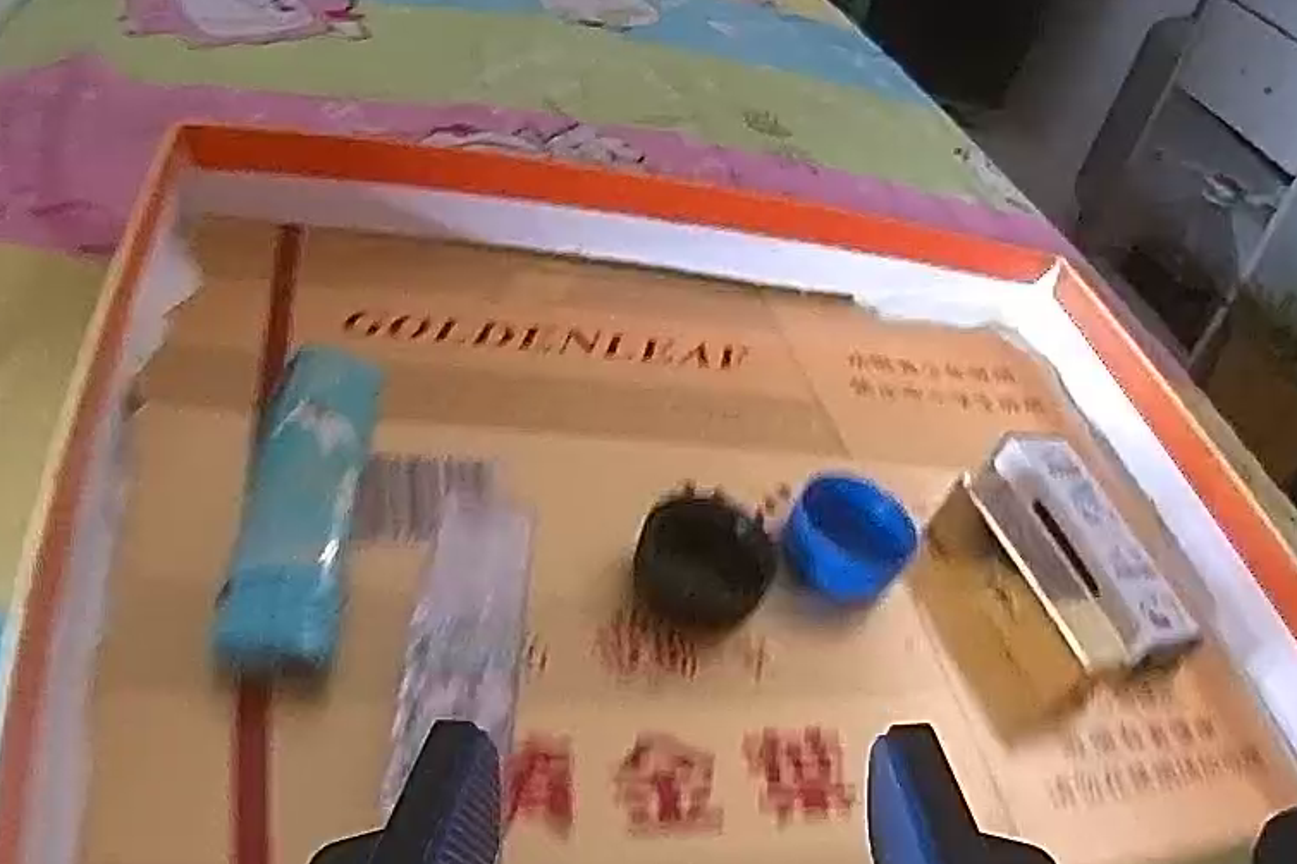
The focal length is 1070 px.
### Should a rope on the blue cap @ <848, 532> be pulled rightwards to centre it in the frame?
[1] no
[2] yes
1

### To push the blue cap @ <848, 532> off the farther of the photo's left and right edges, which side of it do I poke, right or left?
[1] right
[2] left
1

